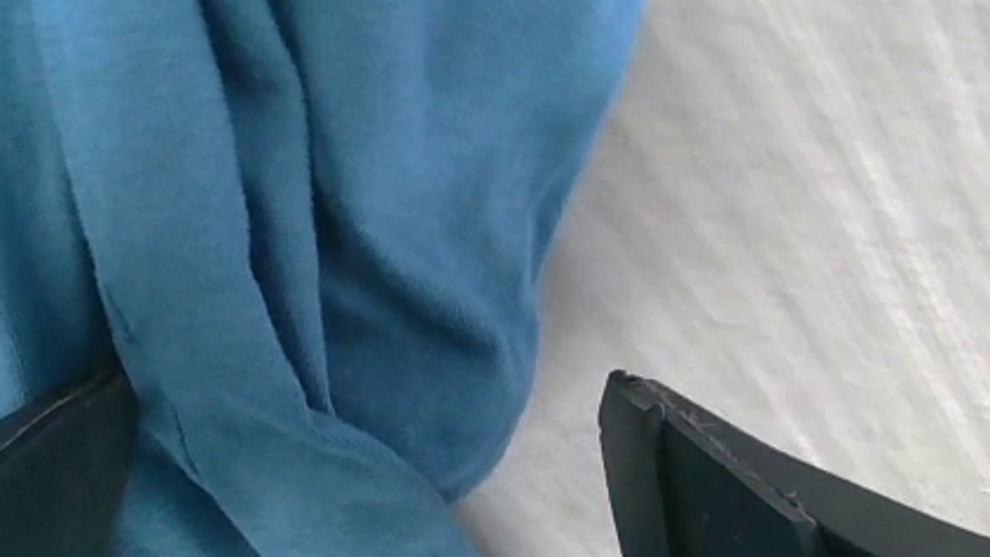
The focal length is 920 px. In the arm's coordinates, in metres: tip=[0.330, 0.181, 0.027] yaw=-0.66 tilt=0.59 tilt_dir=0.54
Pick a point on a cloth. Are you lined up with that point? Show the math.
Cloth: pixel (200, 52)
Where the gripper would land: (357, 396)
Offset right in the image ≈ -0.023 m
Offset up in the image ≈ 0.056 m
Image right, in the arm's axes = (cos(yaw), sin(yaw)) = (cos(-0.66), sin(-0.66)) = (0.790, -0.613)
Image up, in the arm's axes = (-sin(yaw), cos(yaw)) = (0.613, 0.790)
Move = offset right * image right + offset up * image up = -0.023 * (0.790, -0.613) + 0.056 * (0.613, 0.790) = (0.016, 0.058) m
Goal = tip + move = (0.330, 0.181) + (0.016, 0.058) = (0.346, 0.239) m
Length of the move = sqrt(0.016^2 + 0.058^2) = 0.060 m
Lined up (within 0.02 m)? 0.060 >= 0.02, so no
